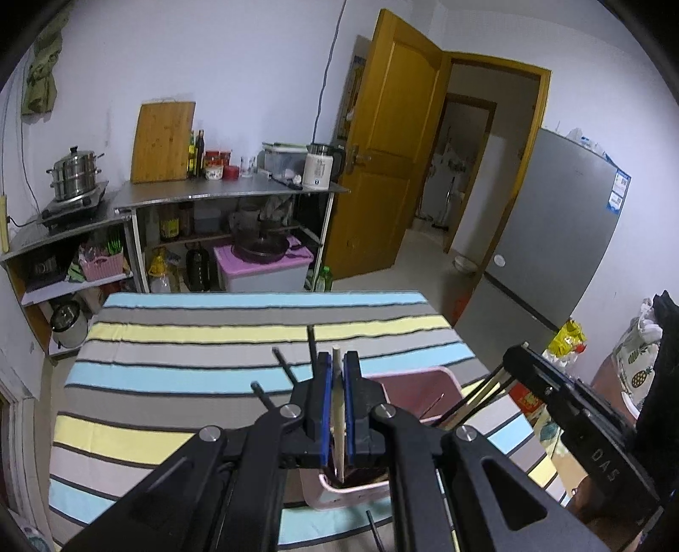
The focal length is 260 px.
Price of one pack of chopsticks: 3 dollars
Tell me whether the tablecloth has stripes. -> Yes, the tablecloth has stripes.
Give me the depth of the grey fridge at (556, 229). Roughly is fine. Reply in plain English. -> By my estimate, the grey fridge at (556, 229) is 31 inches from the camera.
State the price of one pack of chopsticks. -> 3 dollars
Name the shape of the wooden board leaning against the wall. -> Roughly rectangular
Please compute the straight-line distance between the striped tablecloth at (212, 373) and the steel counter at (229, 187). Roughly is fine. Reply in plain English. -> Measured point to point, the striped tablecloth at (212, 373) and the steel counter at (229, 187) are 40 inches apart.
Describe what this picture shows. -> A robotic gripper is over a pink container on a striped tablecloth, in a kitchen with metal shelves, a wooden door and a grey fridge.
